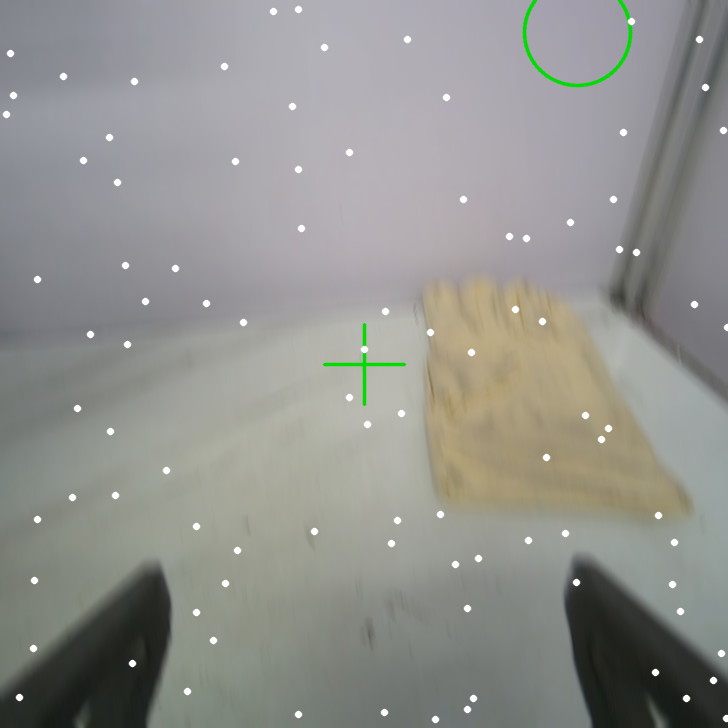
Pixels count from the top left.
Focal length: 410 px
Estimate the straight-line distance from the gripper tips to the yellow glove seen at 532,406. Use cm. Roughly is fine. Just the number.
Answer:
22
